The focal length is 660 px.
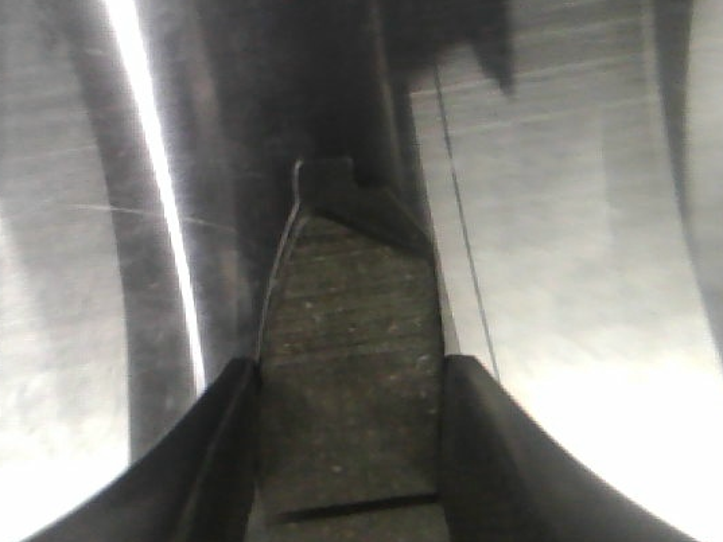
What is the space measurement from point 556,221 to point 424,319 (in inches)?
2.44

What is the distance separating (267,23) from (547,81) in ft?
0.20

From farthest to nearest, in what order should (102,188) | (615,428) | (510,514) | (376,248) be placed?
(615,428) > (102,188) > (376,248) > (510,514)

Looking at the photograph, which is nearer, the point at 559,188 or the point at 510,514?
the point at 510,514

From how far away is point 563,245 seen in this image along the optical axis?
154 millimetres

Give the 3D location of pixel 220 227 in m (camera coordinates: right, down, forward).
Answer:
(-0.032, -0.010, 0.148)

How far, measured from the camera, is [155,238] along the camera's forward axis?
14.8 centimetres

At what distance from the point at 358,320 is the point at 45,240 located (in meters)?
0.08

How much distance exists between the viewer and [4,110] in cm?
13.8

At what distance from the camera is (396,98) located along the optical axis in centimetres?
14.2

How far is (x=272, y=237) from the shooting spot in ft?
0.49

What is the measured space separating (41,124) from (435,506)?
0.362 ft

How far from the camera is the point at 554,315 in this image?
0.16 metres

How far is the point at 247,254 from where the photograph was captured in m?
0.15

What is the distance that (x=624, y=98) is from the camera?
14.6cm

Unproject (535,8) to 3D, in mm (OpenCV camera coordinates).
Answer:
(36, -55, 138)

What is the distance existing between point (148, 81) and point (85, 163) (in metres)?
0.02

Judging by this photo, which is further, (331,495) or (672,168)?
(672,168)

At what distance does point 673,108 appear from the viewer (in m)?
0.15

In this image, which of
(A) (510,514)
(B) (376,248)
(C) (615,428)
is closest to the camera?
(A) (510,514)

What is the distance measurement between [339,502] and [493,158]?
80 mm

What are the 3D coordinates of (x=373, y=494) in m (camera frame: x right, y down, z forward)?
(0.002, 0.036, 0.109)

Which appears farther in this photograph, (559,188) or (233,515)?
(559,188)
